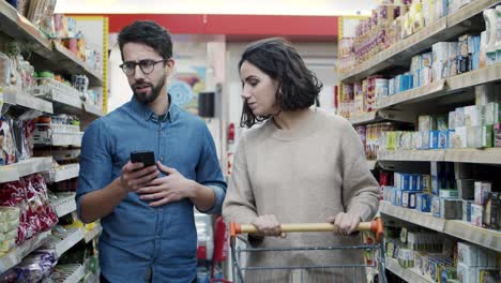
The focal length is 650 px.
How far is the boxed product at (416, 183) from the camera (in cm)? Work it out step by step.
Endpoints: (415, 173), (415, 190)
True size ≈ 9.5 cm
Size in the image = 190 - 173 = 17 px
Distance = focal length · true size / size in the image = 650 · 9.5 / 17 = 363.2 cm
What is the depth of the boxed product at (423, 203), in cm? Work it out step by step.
Endpoints: (423, 192), (423, 212)
True size ≈ 10.3 cm
Size in the image = 212 - 192 = 20 px
Distance = focal length · true size / size in the image = 650 · 10.3 / 20 = 334.8 cm
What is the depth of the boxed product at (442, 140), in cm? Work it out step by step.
Endpoints: (443, 129), (443, 148)
True size ≈ 9.2 cm
Size in the image = 148 - 129 = 19 px
Distance = focal length · true size / size in the image = 650 · 9.2 / 19 = 314.7 cm
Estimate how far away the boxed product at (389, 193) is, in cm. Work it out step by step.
Endpoints: (391, 186), (391, 203)
True size ≈ 10.6 cm
Size in the image = 203 - 186 = 17 px
Distance = focal length · true size / size in the image = 650 · 10.6 / 17 = 405.3 cm
